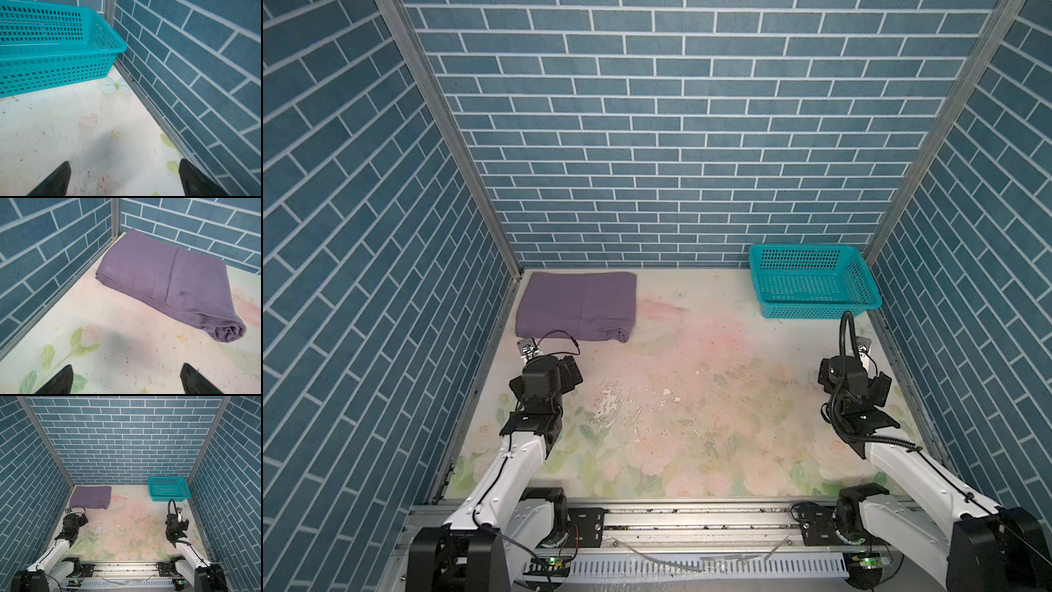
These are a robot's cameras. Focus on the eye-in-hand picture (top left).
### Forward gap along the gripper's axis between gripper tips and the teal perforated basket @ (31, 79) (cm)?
16.7 cm

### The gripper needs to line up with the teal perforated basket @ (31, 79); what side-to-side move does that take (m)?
0.188 m left

